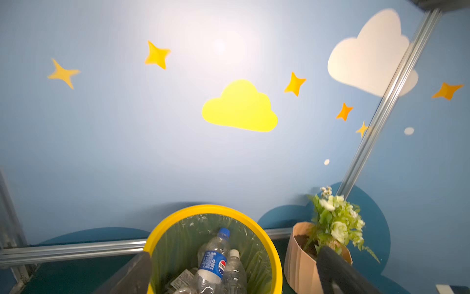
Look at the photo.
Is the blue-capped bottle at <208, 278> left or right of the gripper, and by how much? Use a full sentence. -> With respect to the gripper tips, the lateral displacement of the blue-capped bottle at <208, 278> is 4.6 cm left.
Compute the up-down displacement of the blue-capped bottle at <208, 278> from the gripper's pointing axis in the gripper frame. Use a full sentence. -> The end-effector-frame vertical offset from the gripper line to the blue-capped bottle at <208, 278> comes out to 26.3 cm down.
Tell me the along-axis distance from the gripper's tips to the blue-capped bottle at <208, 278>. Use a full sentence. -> The approach-axis offset between the TCP and the blue-capped bottle at <208, 278> is 14.5 cm.
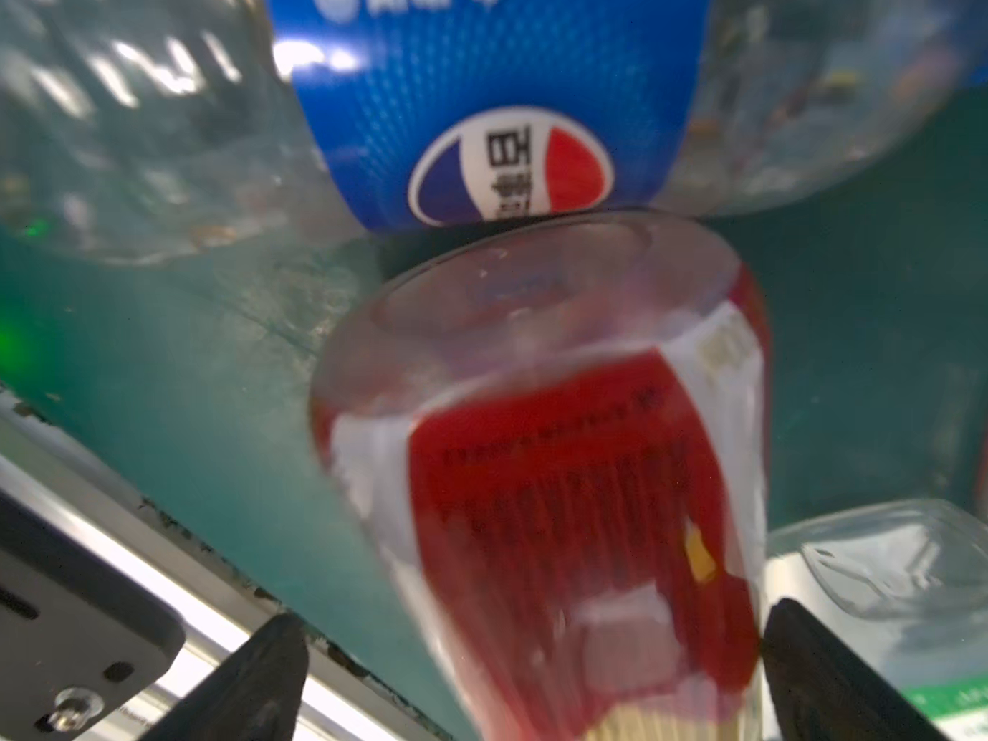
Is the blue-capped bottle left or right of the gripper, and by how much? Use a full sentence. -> With respect to the gripper tips, the lateral displacement of the blue-capped bottle is 2.8 cm left.
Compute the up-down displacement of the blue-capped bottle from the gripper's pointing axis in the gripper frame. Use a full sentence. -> The end-effector-frame vertical offset from the gripper line to the blue-capped bottle comes out to 9.0 cm up.
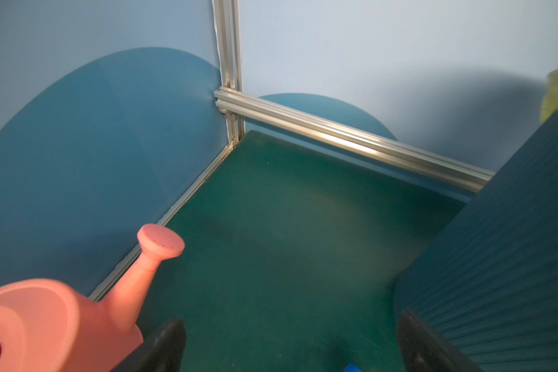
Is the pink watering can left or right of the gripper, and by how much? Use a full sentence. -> With respect to the gripper tips, the lateral displacement of the pink watering can is 16.0 cm left.
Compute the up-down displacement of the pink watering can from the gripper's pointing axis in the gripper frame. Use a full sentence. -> The end-effector-frame vertical offset from the gripper line to the pink watering can comes out to 5.1 cm down.
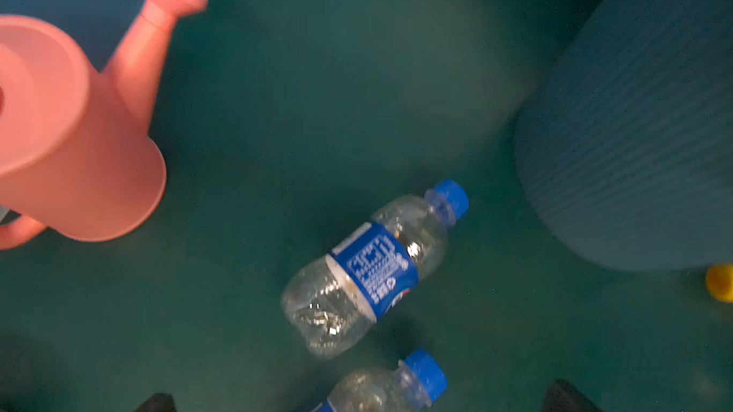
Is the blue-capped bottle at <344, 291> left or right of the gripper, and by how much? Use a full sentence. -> With respect to the gripper tips, the lateral displacement of the blue-capped bottle at <344, 291> is 0.4 cm left.
